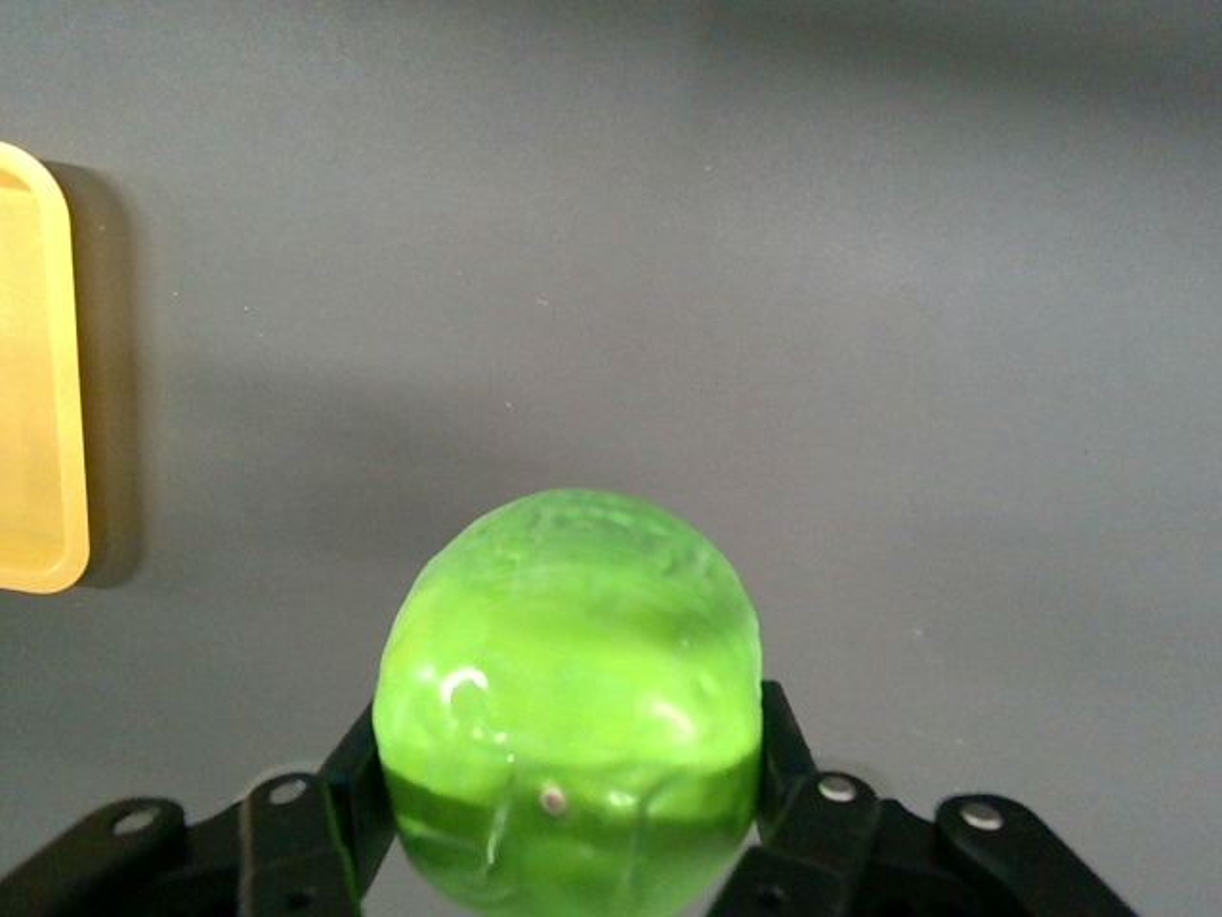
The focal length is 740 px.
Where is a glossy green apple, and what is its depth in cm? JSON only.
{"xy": [566, 698], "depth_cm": 11.1}
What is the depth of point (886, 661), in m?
0.472
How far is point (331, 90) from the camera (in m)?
0.401
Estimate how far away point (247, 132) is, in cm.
40.9
